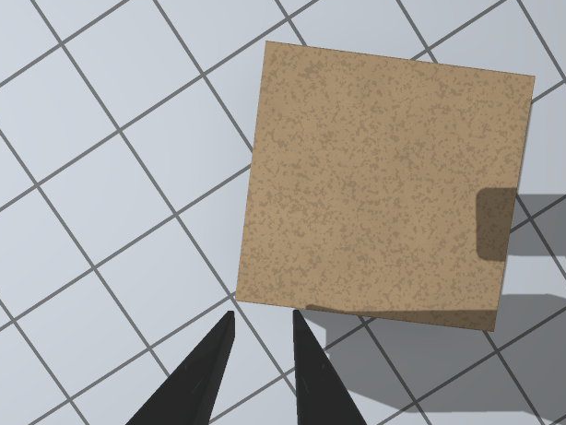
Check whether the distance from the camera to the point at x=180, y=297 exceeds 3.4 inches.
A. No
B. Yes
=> B
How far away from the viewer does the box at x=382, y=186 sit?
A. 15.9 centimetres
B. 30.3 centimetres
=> A
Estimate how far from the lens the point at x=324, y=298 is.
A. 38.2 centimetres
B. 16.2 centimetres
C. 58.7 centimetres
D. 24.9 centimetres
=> B
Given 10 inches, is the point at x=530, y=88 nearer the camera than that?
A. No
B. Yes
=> B
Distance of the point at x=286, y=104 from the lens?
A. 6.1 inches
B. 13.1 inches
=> A
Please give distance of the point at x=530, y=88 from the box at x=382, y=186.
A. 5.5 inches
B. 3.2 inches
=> B
